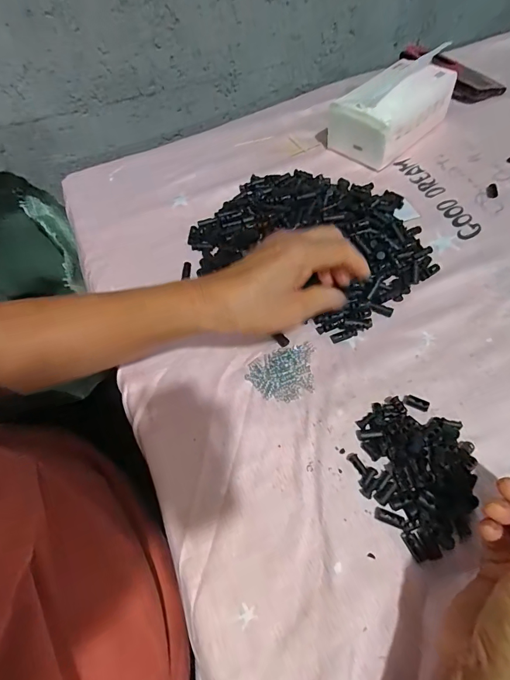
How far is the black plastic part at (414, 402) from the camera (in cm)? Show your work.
Opposite edges: (403, 398), (428, 408)
True size ≈ 2.4 cm
Size in pixels = √((428 − 403)² + (408 − 398)²) = 27 px
Focal length ≈ 390 px
Depth = focal length × true size ÷ size in pixels = 390 × 2.4 ÷ 27 = 34.7 cm
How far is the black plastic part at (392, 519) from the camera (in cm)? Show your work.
Opposite edges: (374, 511), (406, 524)
True size ≈ 2.6 cm
Size in pixels = √((406 − 374)² + (524 − 511)²) = 35 px
Depth = focal length × true size ÷ size in pixels = 390 × 2.6 ÷ 35 = 29.0 cm
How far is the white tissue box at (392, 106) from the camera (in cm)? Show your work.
Opposite edges: (330, 150), (454, 71)
True size ≈ 19.6 cm
Size in pixels = √((454 − 330)² + (150 − 71)²) = 147 px
Depth = focal length × true size ÷ size in pixels = 390 × 19.6 ÷ 147 = 52.0 cm
